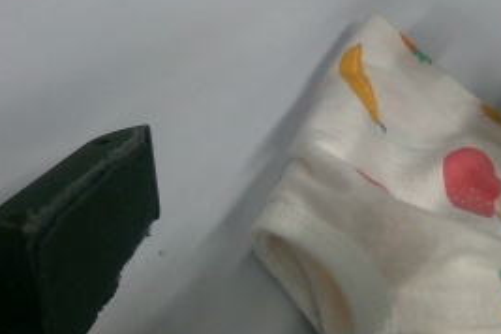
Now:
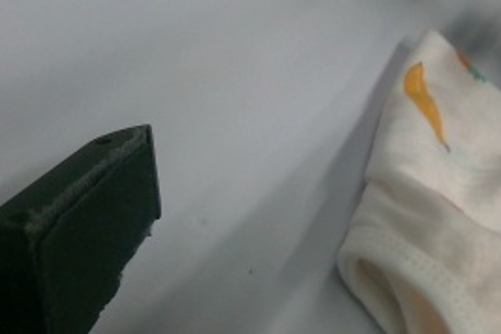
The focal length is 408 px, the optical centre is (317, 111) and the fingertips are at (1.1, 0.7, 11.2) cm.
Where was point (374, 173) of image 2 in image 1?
[295, 149]
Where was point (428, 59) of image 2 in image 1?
[369, 41]
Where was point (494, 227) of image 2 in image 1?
[425, 205]
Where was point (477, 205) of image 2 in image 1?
[410, 183]
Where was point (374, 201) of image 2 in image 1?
[291, 178]
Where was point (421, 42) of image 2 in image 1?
[363, 25]
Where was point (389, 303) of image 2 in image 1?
[301, 278]
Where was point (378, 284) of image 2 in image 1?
[289, 258]
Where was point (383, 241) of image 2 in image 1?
[293, 215]
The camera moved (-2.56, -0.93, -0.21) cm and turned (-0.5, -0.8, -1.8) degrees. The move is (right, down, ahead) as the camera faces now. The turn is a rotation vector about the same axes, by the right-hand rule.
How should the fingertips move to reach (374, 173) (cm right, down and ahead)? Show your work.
In image 1: (295, 149)
Lens distortion: small
Corrected for the turn = (295, 149) rotated by (0.5, 0.8, 1.8) degrees = (300, 145)
Disparity in x = 300 - 374 = -74 px
Pixels from centre = 300 - 317 = -17 px
Depth = (focal length * move right - pixels from centre * move ahead) / disparity = (408 * (-2.56) - (-17) * (-0.21)) / (-74) = (-1044.48 - 3.57) / (-74) = -1048.05 / (-74) = 14.2 cm
Right of the camera = (x - centre x) * depth / focal length = (374 - 317) * 14.2 / 408 = 2.0 cm
Down from the camera = (y - centre y) * depth / focal length = (173 - 111) * 14.2 / 408 = 2.2 cm
From the fingertips = (right, down, depth) - fingertips = (2.0, 2.2, 14.2) - (1.1, 0.7, 11.2) = (0.9, 1.5, 3.0) cm
Would closing now pinch that exact spot? no
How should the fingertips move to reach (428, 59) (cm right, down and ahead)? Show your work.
In image 1: (369, 41)
Lens distortion: small
Corrected for the turn = (369, 41) rotated by (0.5, 0.8, 1.8) degrees = (377, 39)
Disparity in x = 377 - 428 = -51 px
Pixels from centre = 377 - 317 = 60 px
Depth = (focal length * move right - pixels from centre * move ahead) / disparity = (408 * (-2.56) - 60 * (-0.21)) / (-51) = (-1044.48 - (-12.6)) / (-51) = -1031.88 / (-51) = 20.2 cm
Right of the camera = (x - centre x) * depth / focal length = (428 - 317) * 20.2 / 408 = 5.5 cm
Down from the camera = (y - centre y) * depth / focal length = (59 - 111) * 20.2 / 408 = -2.6 cm
From the fingertips = (right, down, depth) - fingertips = (5.5, -2.6, 20.2) - (1.1, 0.7, 11.2) = (4.4, -3.3, 9.0) cm
Would closing now pinch that exact spot? no
